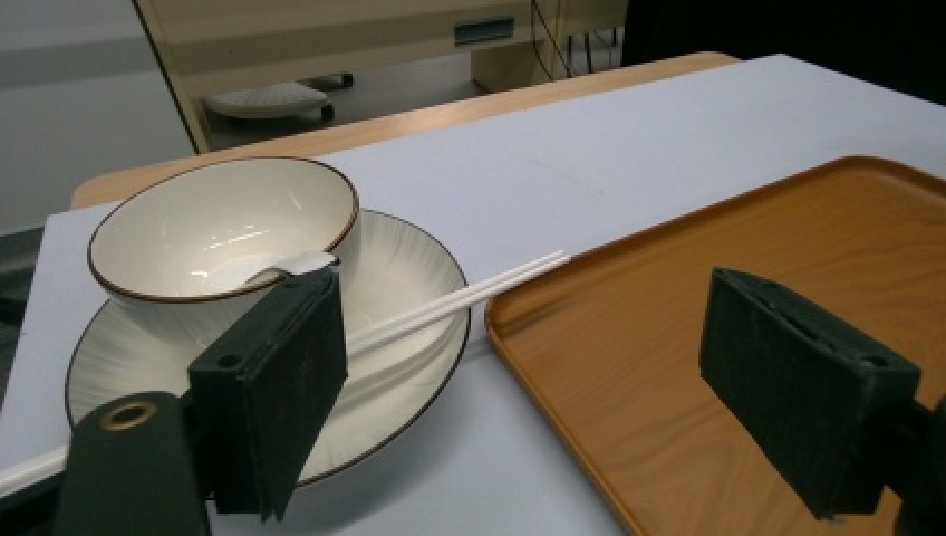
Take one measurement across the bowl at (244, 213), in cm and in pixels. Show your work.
Actual size ≈ 10.8 cm
Edge pixels: (110, 294), (354, 189)
Size in pixels = √((354 - 110)² + (294 - 189)²) = 266 px
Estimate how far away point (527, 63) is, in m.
1.70
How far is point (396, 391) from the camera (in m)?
0.23
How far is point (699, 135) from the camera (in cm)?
44.7
